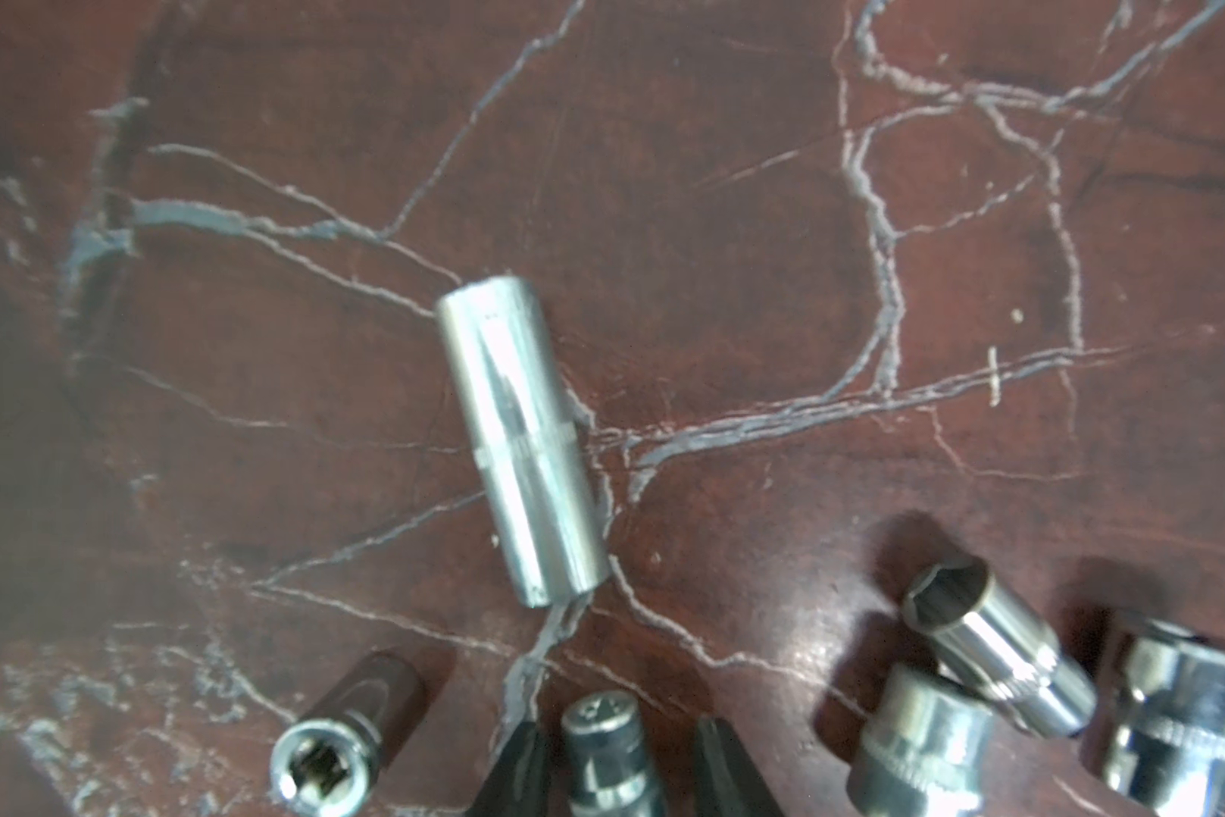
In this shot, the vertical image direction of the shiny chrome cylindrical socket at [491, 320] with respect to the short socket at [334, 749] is up.
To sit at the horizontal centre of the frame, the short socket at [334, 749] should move right.
